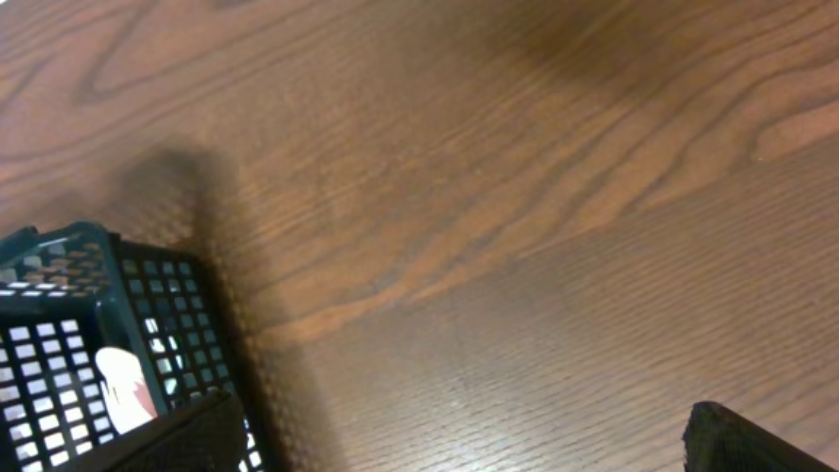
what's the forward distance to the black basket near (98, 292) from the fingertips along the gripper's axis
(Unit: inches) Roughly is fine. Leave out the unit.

9

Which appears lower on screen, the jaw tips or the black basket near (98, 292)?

the jaw tips

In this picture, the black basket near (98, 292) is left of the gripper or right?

left

